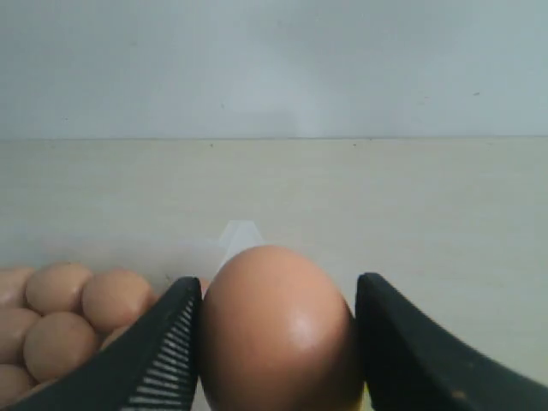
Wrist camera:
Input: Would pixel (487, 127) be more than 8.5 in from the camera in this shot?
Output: yes
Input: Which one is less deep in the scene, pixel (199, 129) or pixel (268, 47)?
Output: pixel (268, 47)
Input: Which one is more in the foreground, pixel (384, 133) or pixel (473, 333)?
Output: pixel (473, 333)
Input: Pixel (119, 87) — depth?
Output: approximately 19.4 in
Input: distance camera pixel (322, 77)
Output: approximately 15.1 in
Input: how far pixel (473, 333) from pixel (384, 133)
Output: approximately 8.2 in
